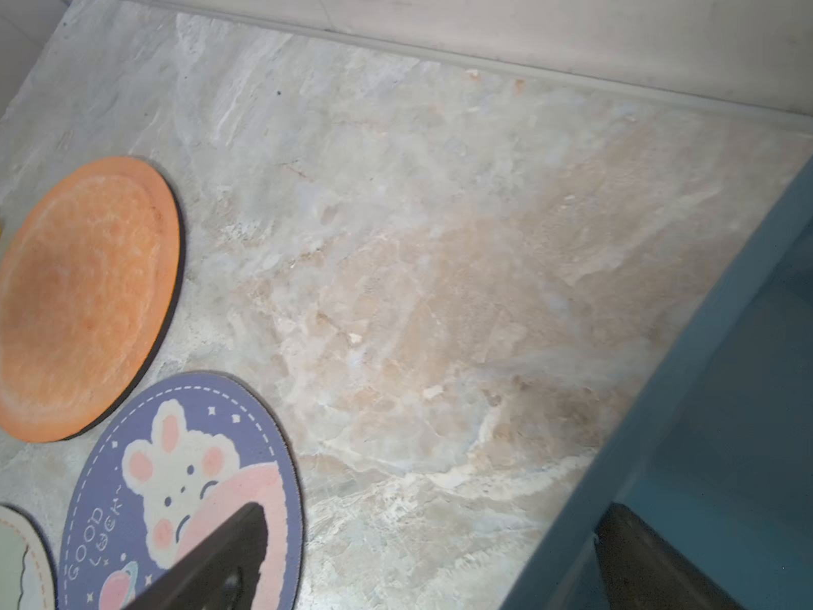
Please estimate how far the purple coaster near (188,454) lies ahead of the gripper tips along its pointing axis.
approximately 0.092 metres
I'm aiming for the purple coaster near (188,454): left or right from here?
left
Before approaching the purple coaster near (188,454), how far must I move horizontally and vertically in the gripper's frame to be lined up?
0.154 metres to the left, 0.078 metres down
